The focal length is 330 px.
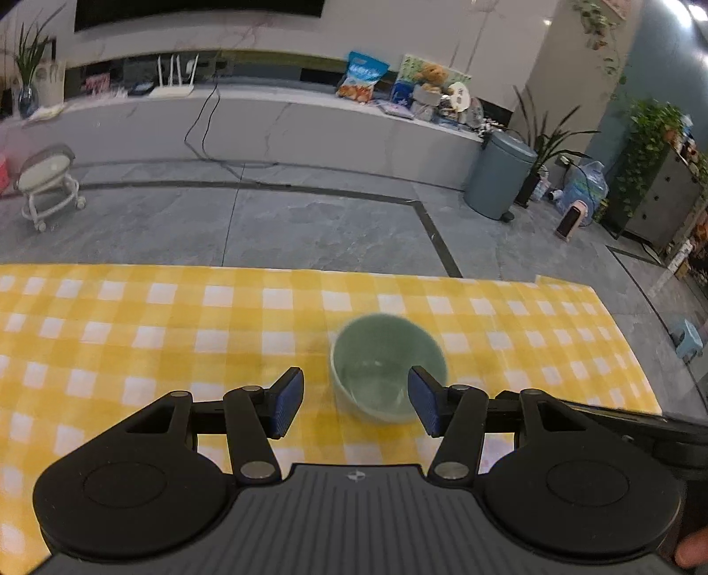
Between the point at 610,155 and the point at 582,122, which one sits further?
the point at 610,155

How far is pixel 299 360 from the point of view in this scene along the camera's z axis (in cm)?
29.5

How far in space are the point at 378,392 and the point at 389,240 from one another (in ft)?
3.052

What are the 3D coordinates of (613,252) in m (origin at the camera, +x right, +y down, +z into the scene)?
(1.866, -0.309, 1.834)

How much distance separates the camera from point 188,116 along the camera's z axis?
3.693 ft

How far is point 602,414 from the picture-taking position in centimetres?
15.7

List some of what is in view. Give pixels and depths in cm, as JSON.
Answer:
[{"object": "desk", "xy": [133, 319], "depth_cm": 27.4}]

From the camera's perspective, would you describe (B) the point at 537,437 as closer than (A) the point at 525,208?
Yes

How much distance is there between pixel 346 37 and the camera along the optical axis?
1197mm

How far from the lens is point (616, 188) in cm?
190.4

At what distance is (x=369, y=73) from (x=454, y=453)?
5.455 ft

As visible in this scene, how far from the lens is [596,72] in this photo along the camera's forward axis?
1.326 metres

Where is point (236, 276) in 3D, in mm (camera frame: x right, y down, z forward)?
(-130, -20, 345)

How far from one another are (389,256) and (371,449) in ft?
2.953

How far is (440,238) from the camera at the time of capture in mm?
1269

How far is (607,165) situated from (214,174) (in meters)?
2.700

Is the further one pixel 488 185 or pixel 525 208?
pixel 525 208

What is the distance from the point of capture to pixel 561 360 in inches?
14.78
